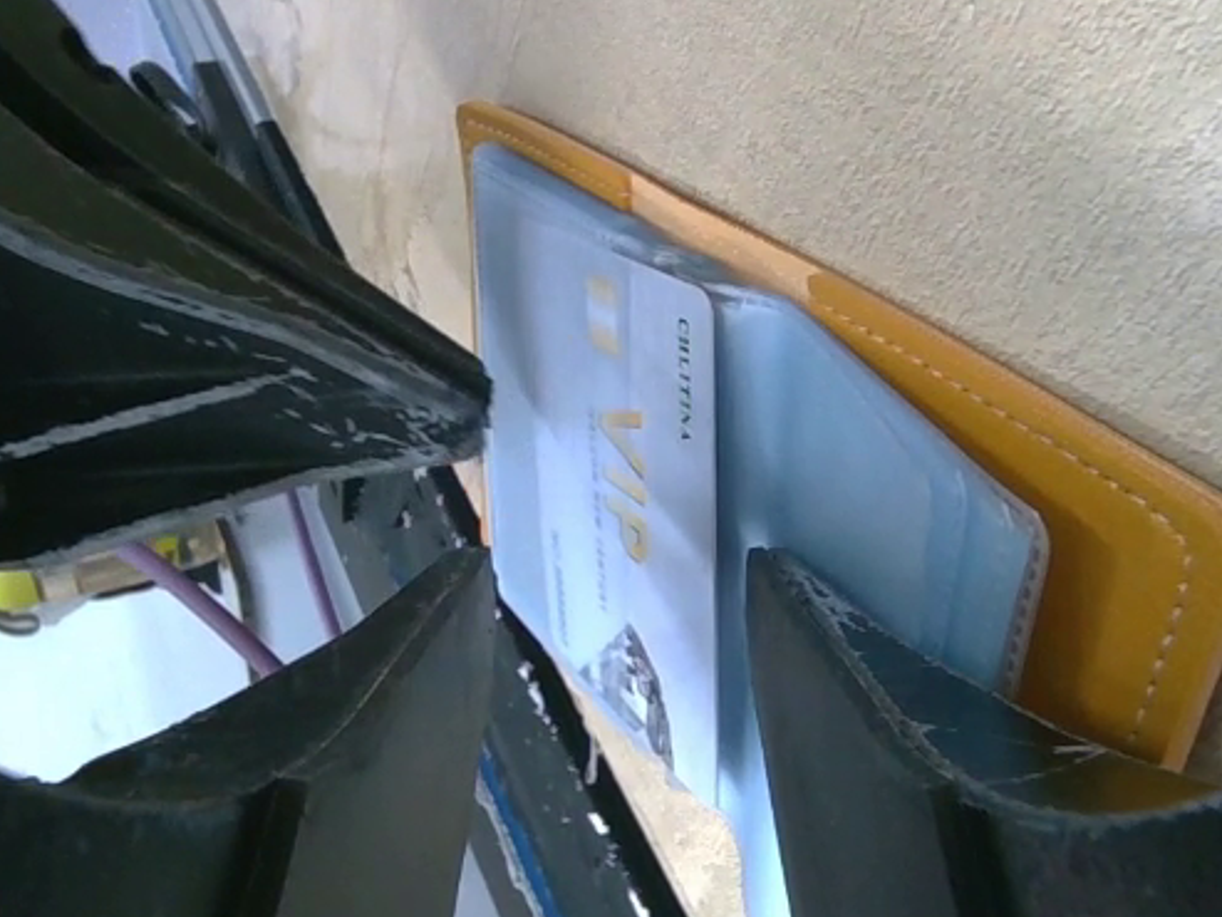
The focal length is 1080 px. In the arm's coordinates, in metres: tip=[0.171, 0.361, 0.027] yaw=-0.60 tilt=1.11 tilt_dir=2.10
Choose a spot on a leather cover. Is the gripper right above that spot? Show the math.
Leather cover: pixel (1148, 583)
Where the gripper would land: (704, 552)
Offset right in the image ≈ 0.062 m
Offset up in the image ≈ 0.029 m, ignoring height (the point only appears below the landing spot because of the viewpoint)
Image right, in the arm's axes = (cos(yaw), sin(yaw)) = (cos(-0.60), sin(-0.60)) = (0.825, -0.565)
Image up, in the arm's axes = (-sin(yaw), cos(yaw)) = (0.565, 0.825)
Move = offset right × image right + offset up × image up = 0.062 × (0.825, -0.565) + 0.029 × (0.565, 0.825) = (0.068, -0.011) m
Goal = tip + move = (0.171, 0.361) + (0.068, -0.011) = (0.239, 0.350) m
Distance to move = √(0.068² + (-0.011)²) = 0.069 m
Lined up (within 0.02 m)? 0.069 ≥ 0.02, so no
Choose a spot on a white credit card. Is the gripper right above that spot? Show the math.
White credit card: pixel (601, 363)
Where the gripper would land: (704, 552)
Offset right in the image ≈ -0.028 m
Offset up in the image ≈ 0.020 m
Image right, in the arm's axes = (cos(yaw), sin(yaw)) = (cos(-0.60), sin(-0.60)) = (0.825, -0.565)
Image up, in the arm's axes = (-sin(yaw), cos(yaw)) = (0.565, 0.825)
Move = offset right × image right + offset up × image up = -0.028 × (0.825, -0.565) + 0.020 × (0.565, 0.825) = (-0.012, 0.032) m
Goal = tip + move = (0.171, 0.361) + (-0.012, 0.032) = (0.159, 0.393) m
Distance to move = √((-0.012)² + 0.032²) = 0.034 m
Lined up (within 0.02 m)? 0.034 ≥ 0.02, so no
